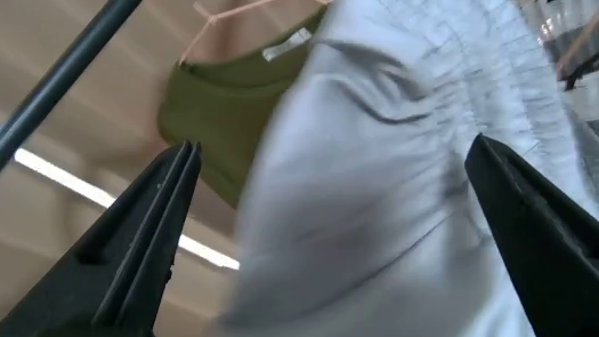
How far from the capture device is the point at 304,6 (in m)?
0.653

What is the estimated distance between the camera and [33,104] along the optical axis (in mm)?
375

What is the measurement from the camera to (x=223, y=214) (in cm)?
70.4

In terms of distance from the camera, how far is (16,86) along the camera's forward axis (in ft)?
1.431

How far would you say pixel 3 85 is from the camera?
42.9 cm

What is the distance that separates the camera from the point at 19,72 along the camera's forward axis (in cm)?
43.4

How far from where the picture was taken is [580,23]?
85.3 cm

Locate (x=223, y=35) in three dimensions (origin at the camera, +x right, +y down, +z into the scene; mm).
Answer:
(-117, -204, 567)

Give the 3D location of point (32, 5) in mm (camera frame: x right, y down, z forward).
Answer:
(-309, -189, 428)

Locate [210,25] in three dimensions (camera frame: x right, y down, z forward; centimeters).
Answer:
(-13.3, -21.4, 55.3)

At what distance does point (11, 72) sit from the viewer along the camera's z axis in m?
0.430

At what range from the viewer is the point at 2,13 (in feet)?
1.351
